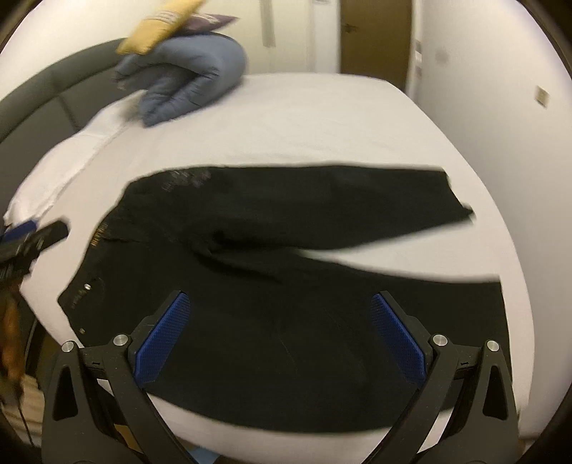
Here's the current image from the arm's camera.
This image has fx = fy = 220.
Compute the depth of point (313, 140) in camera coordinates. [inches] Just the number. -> 24.9
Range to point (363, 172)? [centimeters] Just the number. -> 49.4
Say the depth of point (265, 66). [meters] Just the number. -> 2.014
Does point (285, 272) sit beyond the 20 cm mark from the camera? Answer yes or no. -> yes
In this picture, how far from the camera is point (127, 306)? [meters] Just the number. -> 0.282
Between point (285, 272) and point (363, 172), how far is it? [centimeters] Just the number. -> 32.1
